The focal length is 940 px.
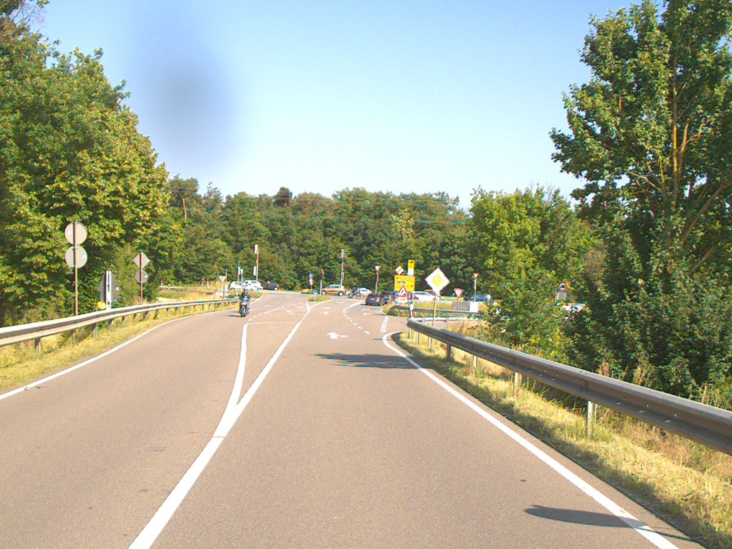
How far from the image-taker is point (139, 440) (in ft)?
32.2

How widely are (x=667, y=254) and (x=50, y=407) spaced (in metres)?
10.7

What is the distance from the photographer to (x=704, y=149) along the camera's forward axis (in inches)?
632

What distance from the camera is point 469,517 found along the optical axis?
656 centimetres

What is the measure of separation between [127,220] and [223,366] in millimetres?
21925

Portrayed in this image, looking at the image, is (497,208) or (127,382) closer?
(127,382)

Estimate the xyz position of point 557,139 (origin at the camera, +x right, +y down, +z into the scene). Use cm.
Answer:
(371, -249, 1831)

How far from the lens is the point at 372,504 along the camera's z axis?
6951 millimetres

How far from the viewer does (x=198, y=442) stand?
9.63 metres

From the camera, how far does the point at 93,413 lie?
1182 cm

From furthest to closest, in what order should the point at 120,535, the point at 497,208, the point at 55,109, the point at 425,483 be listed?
the point at 497,208 > the point at 55,109 > the point at 425,483 > the point at 120,535

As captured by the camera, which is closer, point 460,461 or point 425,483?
point 425,483

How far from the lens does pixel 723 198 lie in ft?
54.9

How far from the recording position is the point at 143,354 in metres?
22.7

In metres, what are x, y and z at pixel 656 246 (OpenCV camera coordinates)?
(4.93, -0.44, 15.98)

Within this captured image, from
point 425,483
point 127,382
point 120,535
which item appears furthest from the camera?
point 127,382

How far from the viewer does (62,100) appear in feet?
65.7

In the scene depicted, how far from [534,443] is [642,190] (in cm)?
914

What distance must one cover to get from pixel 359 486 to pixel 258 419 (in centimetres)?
417

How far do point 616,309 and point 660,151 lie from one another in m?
2.90

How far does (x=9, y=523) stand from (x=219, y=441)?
3.74 metres

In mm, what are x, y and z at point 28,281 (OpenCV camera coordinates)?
(-13545, 278, 37381)

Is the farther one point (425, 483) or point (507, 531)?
point (425, 483)
